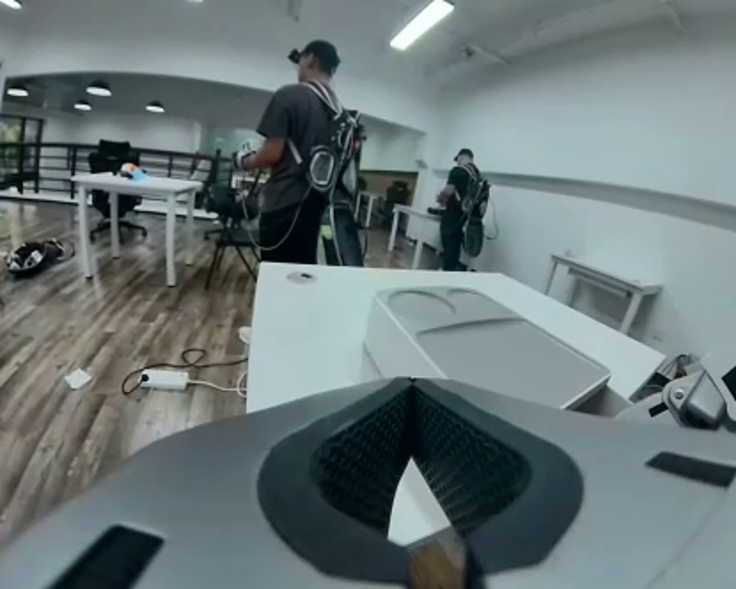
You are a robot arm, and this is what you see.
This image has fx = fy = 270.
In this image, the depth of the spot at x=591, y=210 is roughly 1.93m.
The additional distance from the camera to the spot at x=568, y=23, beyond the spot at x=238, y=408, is 0.26m.
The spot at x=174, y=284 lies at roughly 1.90m from the camera.
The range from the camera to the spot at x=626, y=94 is 1.30m.
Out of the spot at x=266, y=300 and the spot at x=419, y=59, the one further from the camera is the spot at x=419, y=59.
